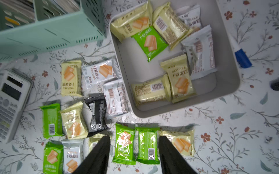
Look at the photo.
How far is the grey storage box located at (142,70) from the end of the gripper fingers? around 15.6 centimeters
